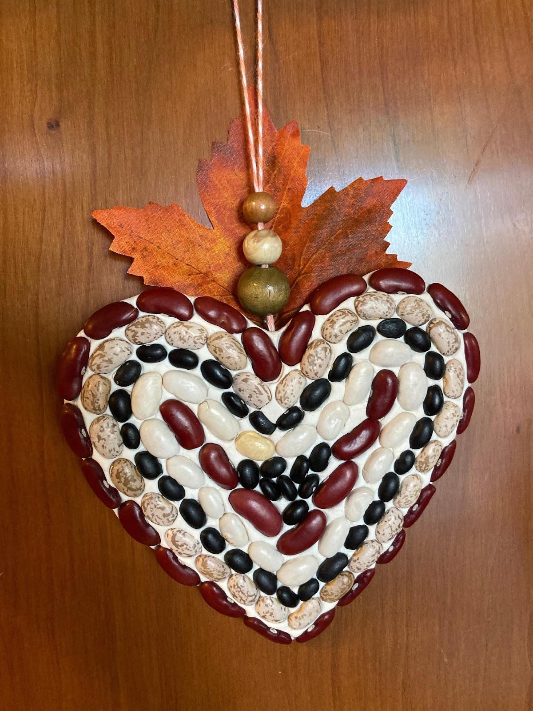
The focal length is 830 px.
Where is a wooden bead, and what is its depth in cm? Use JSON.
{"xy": [263, 290], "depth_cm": 23.2}
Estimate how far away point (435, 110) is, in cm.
26.0
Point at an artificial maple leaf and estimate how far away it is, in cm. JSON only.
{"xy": [299, 227], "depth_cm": 24.7}
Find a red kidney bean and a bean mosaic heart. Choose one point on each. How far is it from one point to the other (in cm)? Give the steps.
Red kidney bean: pixel (73, 368), depth ≈ 23.0 cm
Bean mosaic heart: pixel (273, 437), depth ≈ 23.8 cm
Difference in the image plane ≈ 5.9 cm
Depth difference = 23.8 - 23.0 = 0.8 cm
Total distance = sqrt(difference in the image plane^2 + depth difference^2) = sqrt(5.9^2 + 0.8^2) = 6.0 cm
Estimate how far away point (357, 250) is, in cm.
24.7
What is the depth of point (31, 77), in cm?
24.4
